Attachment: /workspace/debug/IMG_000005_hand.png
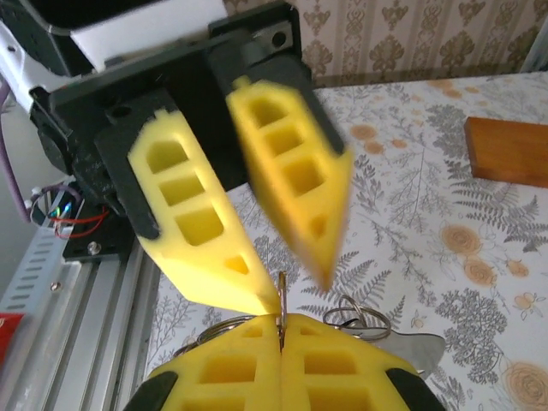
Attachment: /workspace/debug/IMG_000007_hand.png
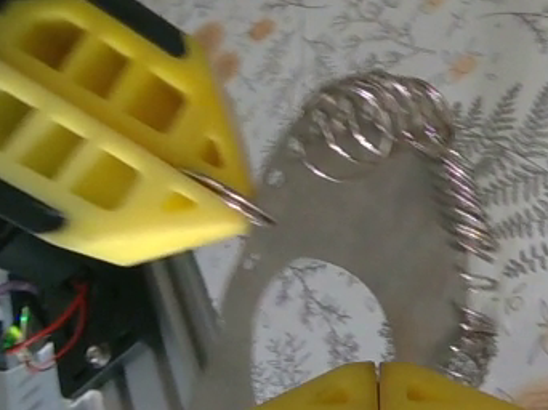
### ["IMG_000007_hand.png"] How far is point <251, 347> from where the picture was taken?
Somewhere near 34.2 cm.

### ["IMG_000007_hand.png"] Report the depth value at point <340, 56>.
Point <340, 56> sits about 39.1 cm away.

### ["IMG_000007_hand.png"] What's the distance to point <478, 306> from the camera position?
Roughly 27.6 cm from the viewpoint.

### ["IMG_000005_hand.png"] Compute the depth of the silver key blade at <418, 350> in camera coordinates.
Depth: 27.5 cm.

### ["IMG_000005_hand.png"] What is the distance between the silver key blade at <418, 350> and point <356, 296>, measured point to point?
Around 6.9 cm, point to point.

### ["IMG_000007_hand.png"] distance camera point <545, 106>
Roughly 29.4 cm.

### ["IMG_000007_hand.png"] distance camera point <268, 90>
Point <268, 90> sits about 41.7 cm away.

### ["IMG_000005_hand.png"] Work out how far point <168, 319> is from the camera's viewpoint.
30.9 cm or so.

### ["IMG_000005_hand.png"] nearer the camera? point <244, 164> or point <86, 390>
Point <244, 164> is the nearer one.

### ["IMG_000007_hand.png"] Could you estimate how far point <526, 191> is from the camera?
Approximately 28.3 cm.

